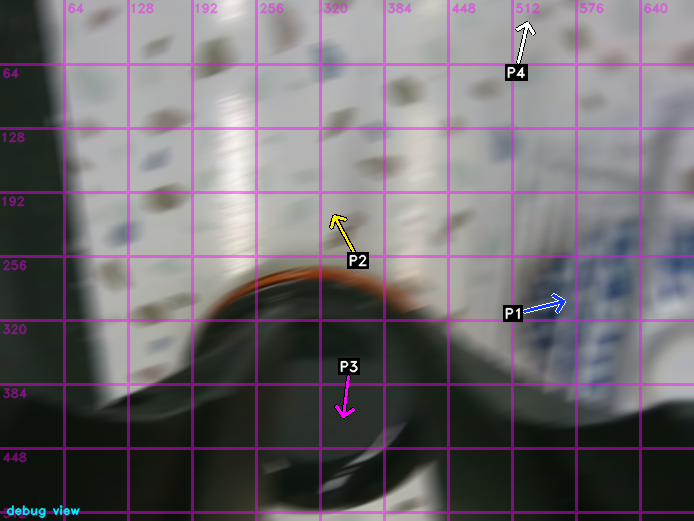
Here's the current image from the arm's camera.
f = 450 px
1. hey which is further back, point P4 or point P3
Point P3.
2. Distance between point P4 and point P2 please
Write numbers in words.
Five inches.
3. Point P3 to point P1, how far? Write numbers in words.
Six inches.
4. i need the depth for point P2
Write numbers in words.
Ten inches.
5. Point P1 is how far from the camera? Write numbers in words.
Nine inches.
